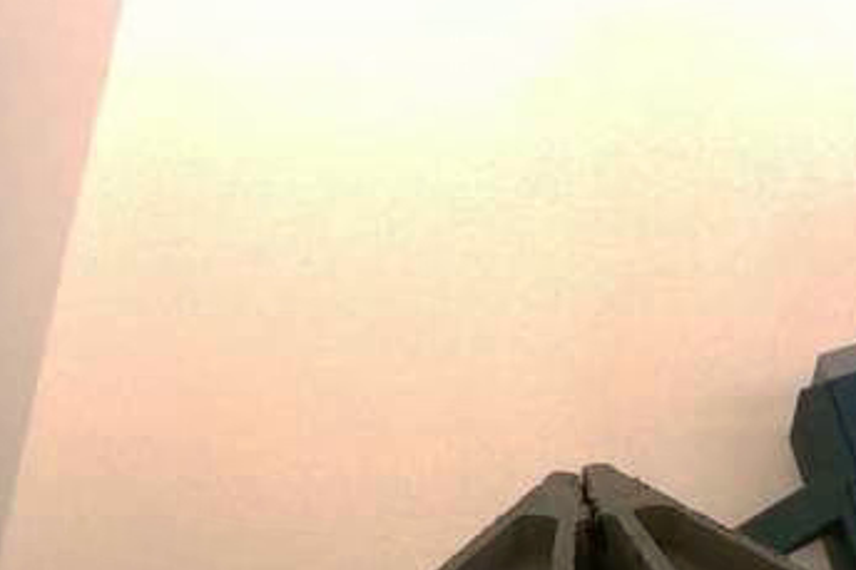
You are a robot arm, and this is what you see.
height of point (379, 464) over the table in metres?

0.000

